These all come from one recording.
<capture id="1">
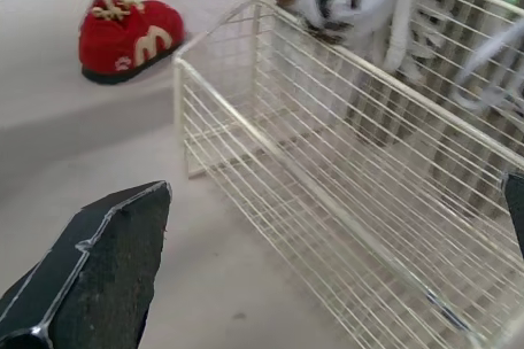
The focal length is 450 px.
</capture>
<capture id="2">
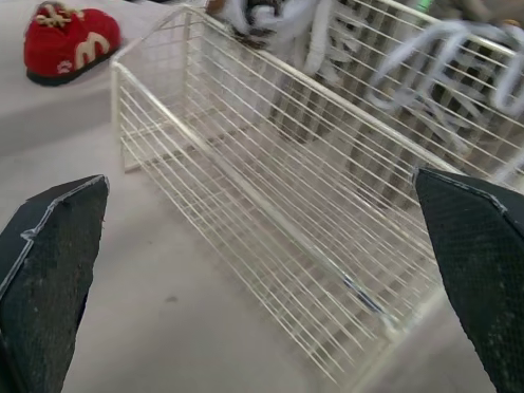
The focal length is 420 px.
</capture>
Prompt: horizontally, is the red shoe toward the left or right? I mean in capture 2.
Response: Left.

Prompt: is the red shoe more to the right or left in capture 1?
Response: Left.

